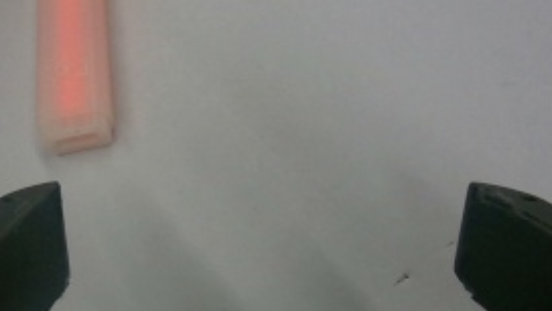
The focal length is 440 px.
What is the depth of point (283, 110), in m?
0.16
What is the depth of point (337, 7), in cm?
17.8
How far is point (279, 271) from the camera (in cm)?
13.5
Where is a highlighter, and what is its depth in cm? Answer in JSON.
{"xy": [74, 51], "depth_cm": 16.4}
